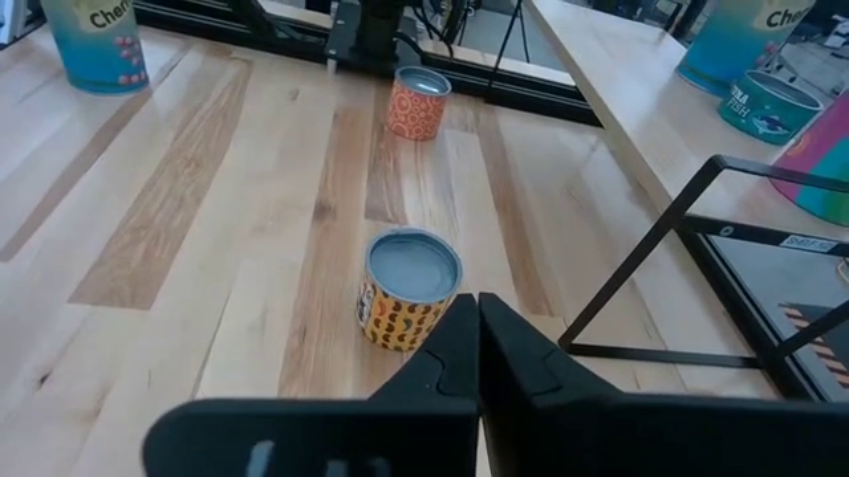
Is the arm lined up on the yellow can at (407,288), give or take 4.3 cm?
no

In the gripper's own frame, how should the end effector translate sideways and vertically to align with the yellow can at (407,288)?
2.6 cm left, 6.9 cm down

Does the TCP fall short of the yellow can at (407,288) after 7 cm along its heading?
yes

